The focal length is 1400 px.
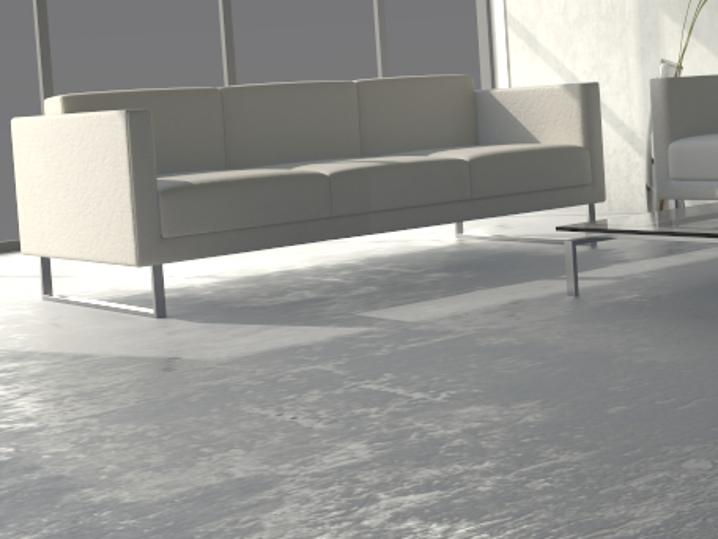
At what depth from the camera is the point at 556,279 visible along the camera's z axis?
4196 mm

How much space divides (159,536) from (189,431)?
24.7 inches

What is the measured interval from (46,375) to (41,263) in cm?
142

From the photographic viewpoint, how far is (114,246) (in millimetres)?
4070

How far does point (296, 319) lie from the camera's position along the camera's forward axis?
381cm

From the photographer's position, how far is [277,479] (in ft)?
7.22

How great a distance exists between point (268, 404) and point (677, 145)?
2.58m

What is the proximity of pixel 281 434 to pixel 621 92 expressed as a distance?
4.06 m

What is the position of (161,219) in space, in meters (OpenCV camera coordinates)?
(-0.55, -0.14, 4.00)

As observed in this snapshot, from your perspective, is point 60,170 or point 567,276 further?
point 60,170

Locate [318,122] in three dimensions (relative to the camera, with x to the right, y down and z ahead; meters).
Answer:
(-0.14, -0.53, 5.00)

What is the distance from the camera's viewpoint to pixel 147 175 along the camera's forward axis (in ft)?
13.0

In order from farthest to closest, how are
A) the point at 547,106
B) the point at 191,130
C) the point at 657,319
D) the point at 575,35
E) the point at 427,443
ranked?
1. the point at 575,35
2. the point at 547,106
3. the point at 191,130
4. the point at 657,319
5. the point at 427,443

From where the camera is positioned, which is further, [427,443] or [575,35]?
[575,35]

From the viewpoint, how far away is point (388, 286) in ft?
14.2

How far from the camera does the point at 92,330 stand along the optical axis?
3.90 m

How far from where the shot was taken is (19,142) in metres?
4.52

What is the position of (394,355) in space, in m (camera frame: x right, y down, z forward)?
(0.08, 0.19, 3.17)

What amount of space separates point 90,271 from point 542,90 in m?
1.83

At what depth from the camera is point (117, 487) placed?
2.24 m

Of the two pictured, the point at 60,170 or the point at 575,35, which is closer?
the point at 60,170

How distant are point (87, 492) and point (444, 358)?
3.46 feet

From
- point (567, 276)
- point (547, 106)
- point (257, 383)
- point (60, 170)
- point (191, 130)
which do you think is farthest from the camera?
point (547, 106)
